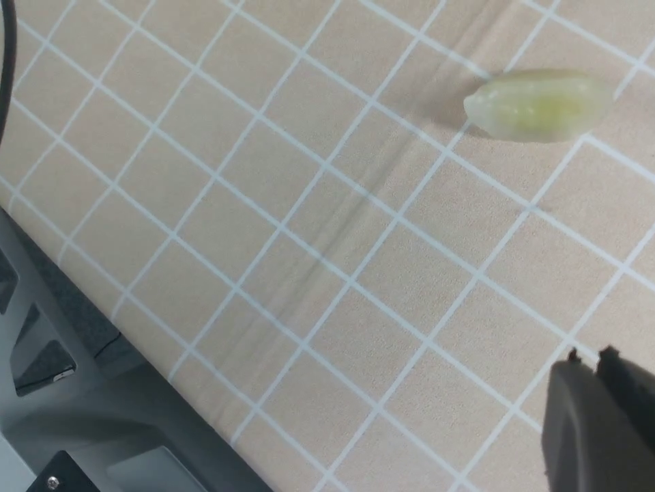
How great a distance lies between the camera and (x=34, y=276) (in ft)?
1.658

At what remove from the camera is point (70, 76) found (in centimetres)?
38.4

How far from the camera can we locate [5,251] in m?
0.484

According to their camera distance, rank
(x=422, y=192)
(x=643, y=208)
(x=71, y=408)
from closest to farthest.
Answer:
(x=643, y=208)
(x=422, y=192)
(x=71, y=408)

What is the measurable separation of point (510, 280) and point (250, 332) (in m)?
0.134

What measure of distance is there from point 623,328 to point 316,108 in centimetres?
18.6

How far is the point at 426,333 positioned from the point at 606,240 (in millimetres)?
93

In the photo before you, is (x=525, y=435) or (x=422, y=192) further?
(x=422, y=192)

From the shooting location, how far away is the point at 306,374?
0.312m

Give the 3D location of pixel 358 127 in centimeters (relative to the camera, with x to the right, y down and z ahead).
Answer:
(1.6, -6.2, 32.3)

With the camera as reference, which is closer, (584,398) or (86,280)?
(584,398)

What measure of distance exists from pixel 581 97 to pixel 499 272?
0.296 ft

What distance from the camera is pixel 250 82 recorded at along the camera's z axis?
0.347 m

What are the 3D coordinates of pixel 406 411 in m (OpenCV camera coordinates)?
(0.038, 0.080, 0.295)

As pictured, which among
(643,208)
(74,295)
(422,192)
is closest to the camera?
(643,208)

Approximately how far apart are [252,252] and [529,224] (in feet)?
0.466

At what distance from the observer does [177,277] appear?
0.342 meters

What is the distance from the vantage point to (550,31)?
0.300m

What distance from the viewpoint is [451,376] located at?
291 mm

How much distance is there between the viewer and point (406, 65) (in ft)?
1.049

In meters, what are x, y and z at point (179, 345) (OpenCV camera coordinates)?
(-0.080, 0.054, 0.336)

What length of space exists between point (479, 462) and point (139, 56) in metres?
0.292

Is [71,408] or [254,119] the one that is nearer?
[254,119]
